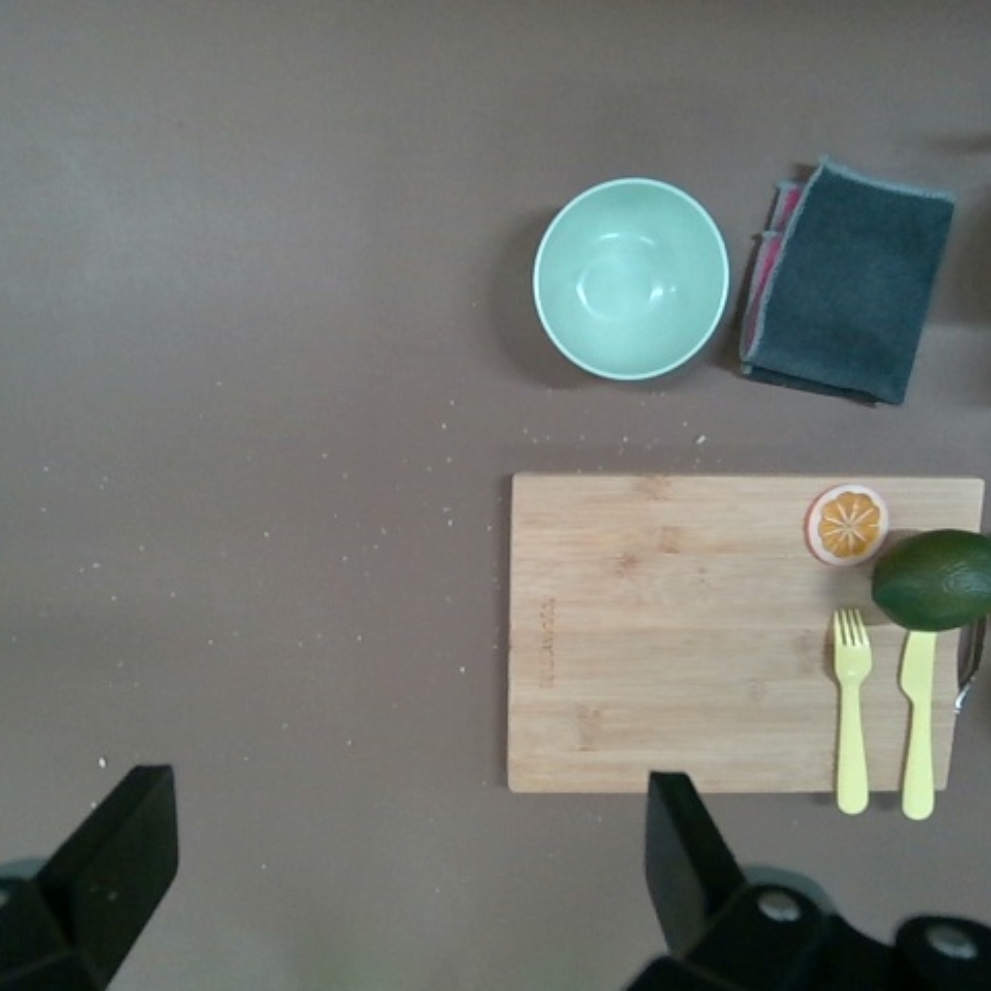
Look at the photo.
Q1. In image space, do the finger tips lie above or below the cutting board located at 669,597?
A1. The finger tips appear below the cutting board located at 669,597 in the image.

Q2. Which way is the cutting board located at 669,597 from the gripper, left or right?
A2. Right for the cutting board located at 669,597.

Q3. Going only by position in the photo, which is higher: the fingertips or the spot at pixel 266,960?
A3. In the photo, the fingertips appear higher than the spot at pixel 266,960.

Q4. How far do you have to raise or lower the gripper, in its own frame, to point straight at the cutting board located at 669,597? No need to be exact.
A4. It's 6 centimeters down.

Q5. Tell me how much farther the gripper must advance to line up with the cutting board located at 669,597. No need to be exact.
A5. Roughly 39 centimeters ahead of the tips.

